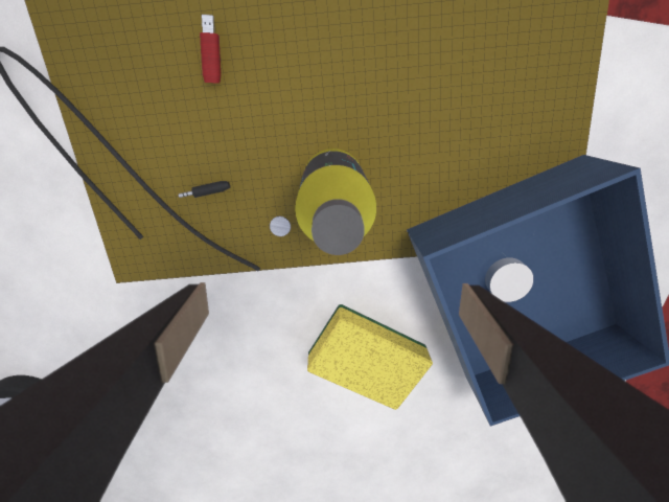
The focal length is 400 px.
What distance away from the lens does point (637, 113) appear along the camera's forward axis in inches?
13.48

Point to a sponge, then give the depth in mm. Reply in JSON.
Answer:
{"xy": [368, 358], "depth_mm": 392}

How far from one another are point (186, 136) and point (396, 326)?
0.273 m

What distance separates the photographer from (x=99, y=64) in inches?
12.48

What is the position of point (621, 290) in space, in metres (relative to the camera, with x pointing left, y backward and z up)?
(-0.275, -0.379, -0.038)

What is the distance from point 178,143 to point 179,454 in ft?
1.204

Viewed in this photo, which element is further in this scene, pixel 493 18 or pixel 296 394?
pixel 296 394

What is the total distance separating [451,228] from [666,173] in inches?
8.40

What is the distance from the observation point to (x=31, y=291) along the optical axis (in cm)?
39.2

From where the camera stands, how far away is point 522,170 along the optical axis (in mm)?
357

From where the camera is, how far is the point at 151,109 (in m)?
0.330

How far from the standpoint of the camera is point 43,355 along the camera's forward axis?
0.419 m

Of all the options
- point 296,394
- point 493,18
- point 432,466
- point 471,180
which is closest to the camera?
point 493,18

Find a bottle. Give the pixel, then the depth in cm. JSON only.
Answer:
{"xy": [336, 199], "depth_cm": 23.0}

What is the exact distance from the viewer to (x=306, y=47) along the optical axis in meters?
0.316

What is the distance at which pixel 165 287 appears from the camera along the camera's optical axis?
393 millimetres

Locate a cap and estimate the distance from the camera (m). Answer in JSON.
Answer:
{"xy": [509, 279], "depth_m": 0.379}

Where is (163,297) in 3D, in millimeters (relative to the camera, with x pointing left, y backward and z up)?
(172, -398, -47)

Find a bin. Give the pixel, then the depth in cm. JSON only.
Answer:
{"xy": [566, 263], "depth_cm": 38.9}

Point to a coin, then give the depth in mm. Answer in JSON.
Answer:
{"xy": [280, 226], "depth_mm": 369}

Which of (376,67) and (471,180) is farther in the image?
(471,180)

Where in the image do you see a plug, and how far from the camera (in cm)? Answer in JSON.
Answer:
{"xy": [207, 189], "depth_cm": 34.7}

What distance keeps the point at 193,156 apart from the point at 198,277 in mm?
118
